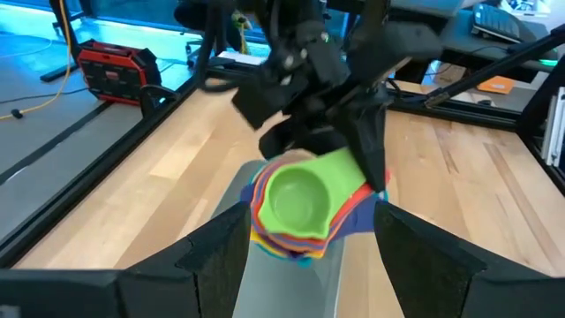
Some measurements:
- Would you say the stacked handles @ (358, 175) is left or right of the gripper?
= right
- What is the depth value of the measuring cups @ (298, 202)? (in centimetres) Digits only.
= 22.4
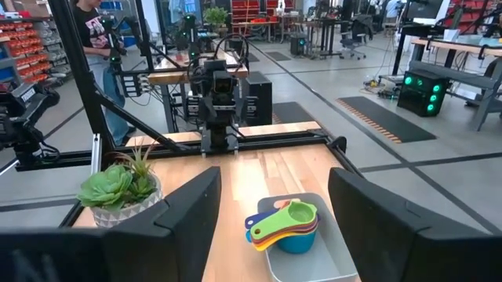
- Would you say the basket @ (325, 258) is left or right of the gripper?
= right
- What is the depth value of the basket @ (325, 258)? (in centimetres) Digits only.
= 48.2
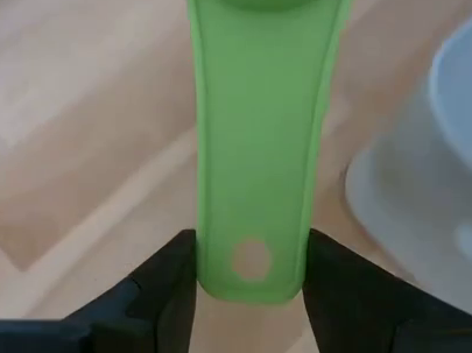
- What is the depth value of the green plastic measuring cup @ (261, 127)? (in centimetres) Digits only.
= 9.3
